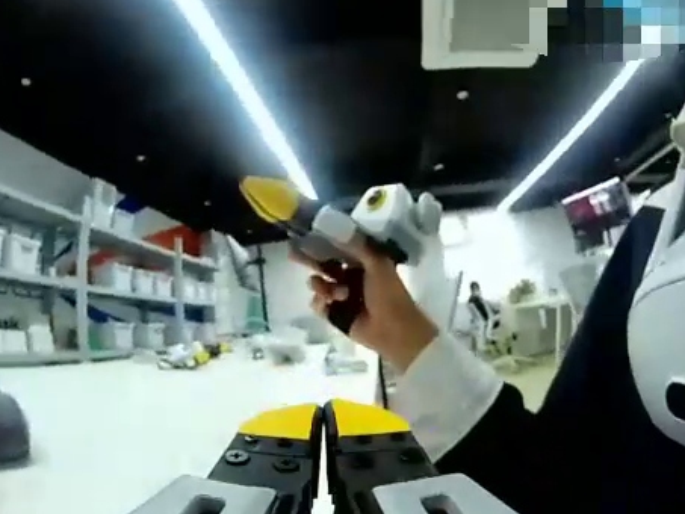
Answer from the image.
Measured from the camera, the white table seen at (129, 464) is 0.23 meters away.
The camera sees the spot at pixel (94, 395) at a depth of 0.50 meters.
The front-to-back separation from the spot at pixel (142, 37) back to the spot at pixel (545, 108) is 1.04 meters.
